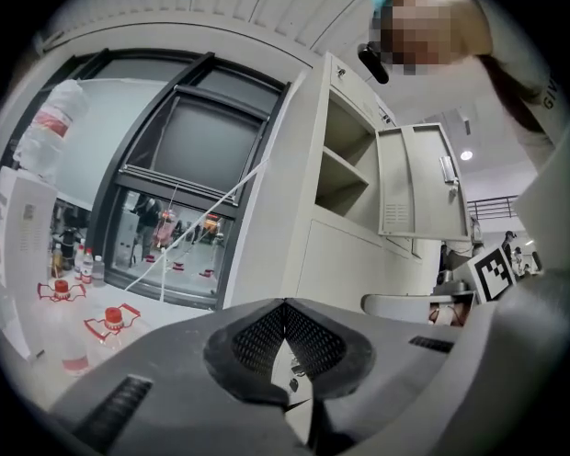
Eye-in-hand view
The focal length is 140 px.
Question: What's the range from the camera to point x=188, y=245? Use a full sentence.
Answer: From where the picture was taken, point x=188, y=245 is about 32.9 in away.

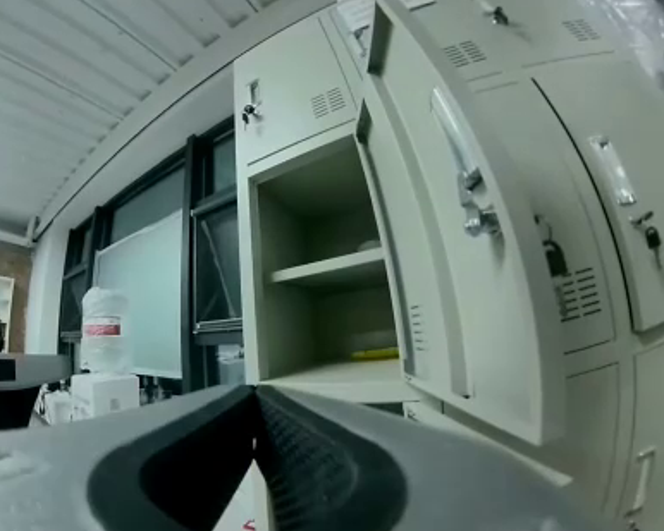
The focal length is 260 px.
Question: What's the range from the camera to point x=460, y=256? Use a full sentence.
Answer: From where the picture was taken, point x=460, y=256 is about 9.6 in away.

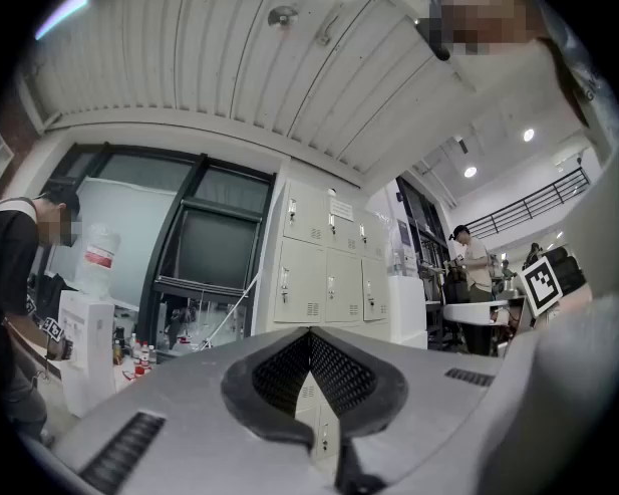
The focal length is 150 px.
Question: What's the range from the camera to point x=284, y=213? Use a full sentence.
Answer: From where the picture was taken, point x=284, y=213 is about 35.4 in away.

